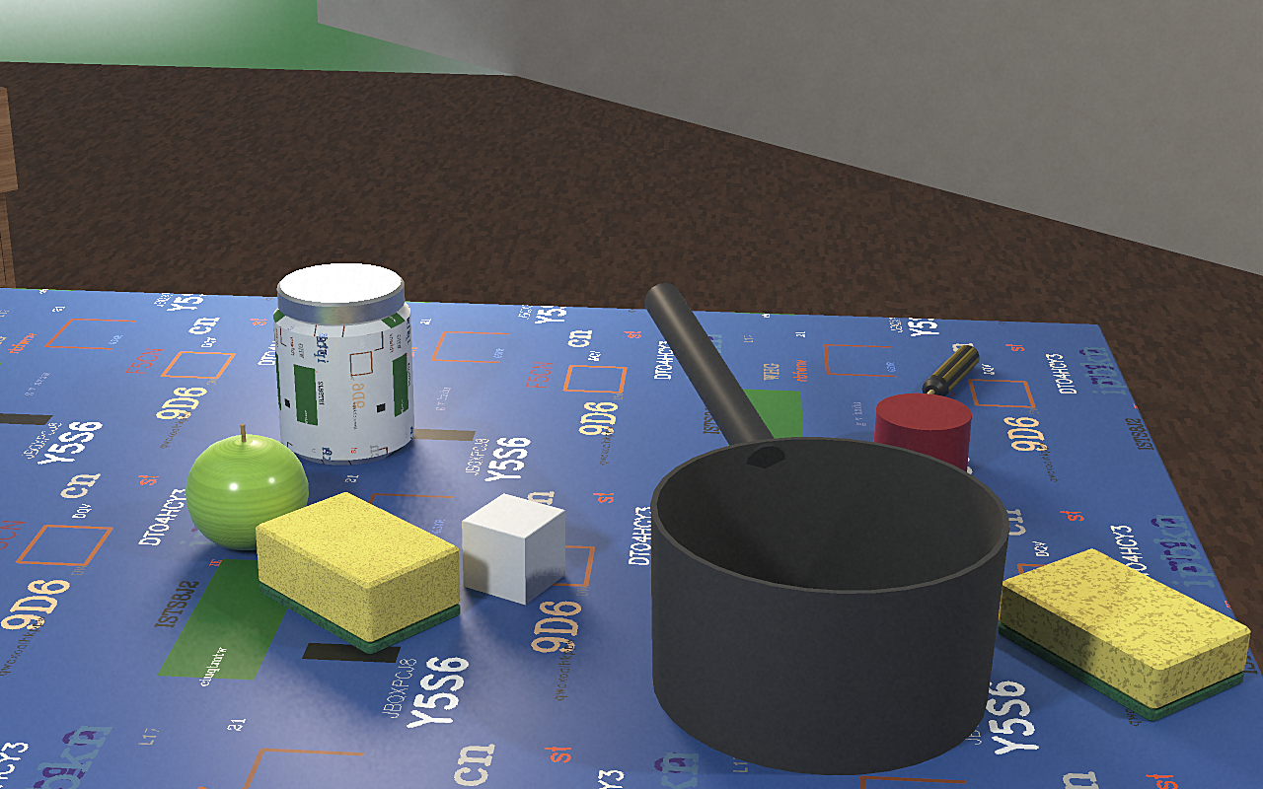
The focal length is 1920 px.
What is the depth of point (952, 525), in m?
0.966
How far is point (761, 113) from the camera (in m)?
4.853
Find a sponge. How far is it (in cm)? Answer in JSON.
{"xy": [1123, 633], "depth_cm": 93.5}
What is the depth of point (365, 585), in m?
0.954
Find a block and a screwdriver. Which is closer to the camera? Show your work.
Block: at (513, 548), depth: about 100.9 cm
Screwdriver: at (951, 371), depth: about 129.4 cm
Depths: 100.9 < 129.4
Closer: block
